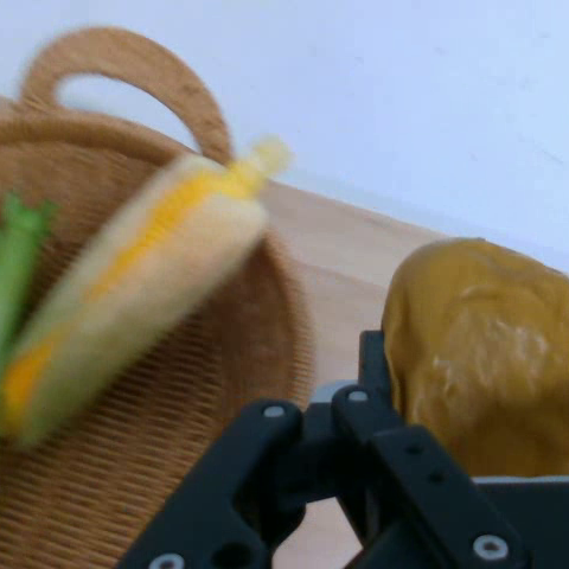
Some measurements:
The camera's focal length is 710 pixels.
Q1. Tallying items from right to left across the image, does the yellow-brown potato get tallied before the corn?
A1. yes

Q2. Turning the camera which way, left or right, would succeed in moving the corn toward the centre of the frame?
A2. left

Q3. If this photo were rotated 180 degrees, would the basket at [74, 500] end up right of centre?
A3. yes

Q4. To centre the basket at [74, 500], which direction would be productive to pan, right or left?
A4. left

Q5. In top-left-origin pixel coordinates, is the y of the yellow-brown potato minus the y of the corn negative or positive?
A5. positive

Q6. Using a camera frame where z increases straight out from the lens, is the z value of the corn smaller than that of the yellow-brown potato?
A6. no

